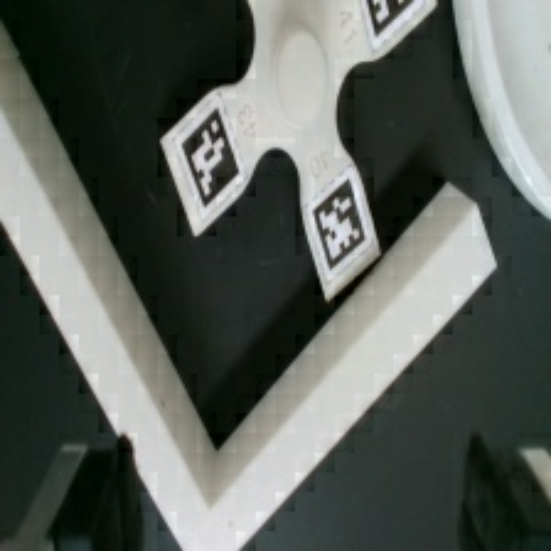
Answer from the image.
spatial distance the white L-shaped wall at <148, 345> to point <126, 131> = 6.2 centimeters
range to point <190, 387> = 21.8 centimeters
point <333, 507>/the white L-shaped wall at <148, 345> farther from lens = point <333, 507>
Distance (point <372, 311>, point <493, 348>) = 8.1 centimeters
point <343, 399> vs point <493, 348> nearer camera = point <343, 399>
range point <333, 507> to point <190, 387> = 9.5 centimeters
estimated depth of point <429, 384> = 22.3 centimeters
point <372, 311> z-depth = 19.0 centimeters
